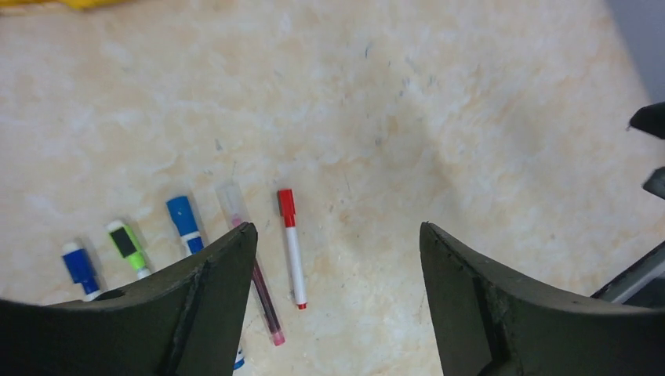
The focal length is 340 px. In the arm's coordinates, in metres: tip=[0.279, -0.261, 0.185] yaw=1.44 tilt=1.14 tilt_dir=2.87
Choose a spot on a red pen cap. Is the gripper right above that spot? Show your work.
Red pen cap: at (285, 195)
Where the gripper would land: (282, 253)
Error right in the picture ~ -0.003 m
Error up in the picture ~ 0.048 m
Picture right, in the arm's axes = (cos(yaw), sin(yaw)) = (cos(1.44), sin(1.44)) = (0.130, 0.991)
Picture up, in the arm's axes = (-sin(yaw), cos(yaw)) = (-0.991, 0.130)
Move = error right * picture right + error up * picture up = -0.003 * (0.130, 0.991) + 0.048 * (-0.991, 0.130) = (-0.048, 0.003) m
Goal = tip + move = (0.279, -0.261) + (-0.048, 0.003) = (0.231, -0.258) m
Length of the move = sqrt((-0.048)**2 + 0.003**2) = 0.048 m
Lined up (within 0.02 m)? 0.048 >= 0.02, so no
